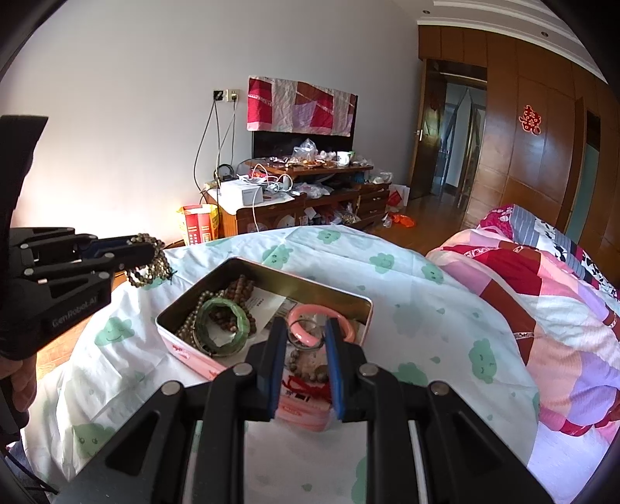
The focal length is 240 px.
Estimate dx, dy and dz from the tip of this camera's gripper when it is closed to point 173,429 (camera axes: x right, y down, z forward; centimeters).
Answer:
(-3.8, 1.1, -8.1)

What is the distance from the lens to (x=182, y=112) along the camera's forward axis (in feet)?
3.51

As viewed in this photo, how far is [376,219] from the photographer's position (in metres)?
2.05

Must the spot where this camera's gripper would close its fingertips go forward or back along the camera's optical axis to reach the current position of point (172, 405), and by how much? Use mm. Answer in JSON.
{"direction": "back", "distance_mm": 74}

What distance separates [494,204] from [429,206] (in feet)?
3.53

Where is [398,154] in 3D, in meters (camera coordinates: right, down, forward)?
(1.161, -1.323, 2.483)

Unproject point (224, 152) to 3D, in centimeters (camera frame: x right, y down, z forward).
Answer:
(-51.0, -72.7, 136.8)

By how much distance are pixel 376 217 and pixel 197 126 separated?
63.99 inches

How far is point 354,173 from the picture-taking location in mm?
1725

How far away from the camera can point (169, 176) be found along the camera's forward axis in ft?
4.03

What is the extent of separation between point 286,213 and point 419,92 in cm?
267.8

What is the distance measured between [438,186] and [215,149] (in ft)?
12.62

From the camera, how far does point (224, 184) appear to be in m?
1.19

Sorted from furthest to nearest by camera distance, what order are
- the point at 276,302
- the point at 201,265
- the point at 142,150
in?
the point at 142,150 > the point at 201,265 > the point at 276,302

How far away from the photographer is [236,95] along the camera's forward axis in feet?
3.93

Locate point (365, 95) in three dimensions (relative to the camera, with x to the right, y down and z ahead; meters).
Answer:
(0.587, -1.583, 1.765)

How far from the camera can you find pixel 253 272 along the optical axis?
323mm

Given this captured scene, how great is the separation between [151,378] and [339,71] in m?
2.21

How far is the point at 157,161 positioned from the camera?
1135mm

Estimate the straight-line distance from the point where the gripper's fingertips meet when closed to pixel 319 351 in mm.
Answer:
140

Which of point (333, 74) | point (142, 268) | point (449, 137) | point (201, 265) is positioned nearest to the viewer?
point (142, 268)

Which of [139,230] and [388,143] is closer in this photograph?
[139,230]

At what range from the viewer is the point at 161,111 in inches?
38.62

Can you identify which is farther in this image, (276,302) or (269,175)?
(269,175)

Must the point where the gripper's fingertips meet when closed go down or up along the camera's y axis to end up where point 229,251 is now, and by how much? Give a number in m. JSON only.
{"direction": "up", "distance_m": 0.059}

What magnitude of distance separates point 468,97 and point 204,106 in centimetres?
382.7

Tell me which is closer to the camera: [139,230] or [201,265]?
[201,265]
